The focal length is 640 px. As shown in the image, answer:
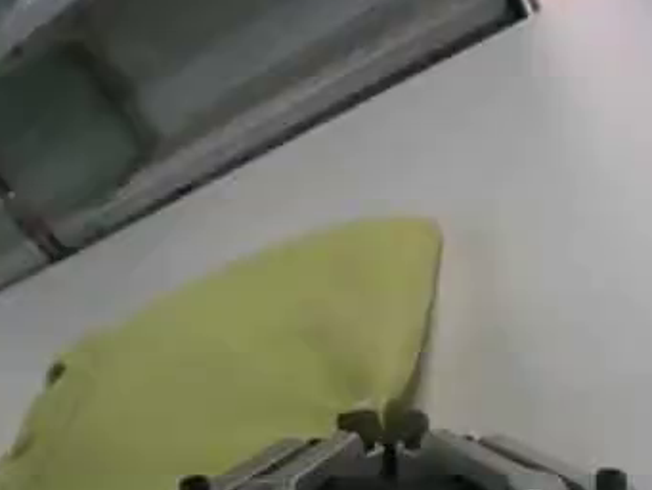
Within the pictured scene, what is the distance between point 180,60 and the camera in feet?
4.958

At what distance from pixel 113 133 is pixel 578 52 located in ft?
4.207

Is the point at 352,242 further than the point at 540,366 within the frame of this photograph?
Yes

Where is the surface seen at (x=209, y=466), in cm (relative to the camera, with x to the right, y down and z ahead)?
(-5.2, 9.8, 27.9)

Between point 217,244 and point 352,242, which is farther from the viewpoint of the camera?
point 217,244

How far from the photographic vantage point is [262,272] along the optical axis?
1.368 feet

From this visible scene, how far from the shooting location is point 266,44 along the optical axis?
145.1 cm

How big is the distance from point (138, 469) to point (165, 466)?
2.0 cm

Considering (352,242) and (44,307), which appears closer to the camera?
(352,242)

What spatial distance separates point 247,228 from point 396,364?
11.24 inches

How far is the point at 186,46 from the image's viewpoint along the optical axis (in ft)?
4.894

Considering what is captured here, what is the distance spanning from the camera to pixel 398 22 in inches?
45.52

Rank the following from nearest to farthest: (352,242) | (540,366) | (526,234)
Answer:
(540,366) → (526,234) → (352,242)

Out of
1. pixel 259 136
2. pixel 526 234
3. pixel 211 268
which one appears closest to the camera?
pixel 526 234

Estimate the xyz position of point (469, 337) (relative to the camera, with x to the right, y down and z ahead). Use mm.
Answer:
(59, 38, 254)

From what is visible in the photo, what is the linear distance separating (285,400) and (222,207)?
35.2 cm

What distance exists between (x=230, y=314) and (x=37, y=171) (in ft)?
3.432

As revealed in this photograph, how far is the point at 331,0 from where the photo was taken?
4.496 feet

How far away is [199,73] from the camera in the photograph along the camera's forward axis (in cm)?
151.8

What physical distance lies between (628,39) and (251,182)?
0.355 meters

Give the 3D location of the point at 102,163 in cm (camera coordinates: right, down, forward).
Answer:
(-49.3, -17.7, 145.1)

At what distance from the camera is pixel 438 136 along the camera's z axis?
1.475 ft

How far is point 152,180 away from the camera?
50.65 inches
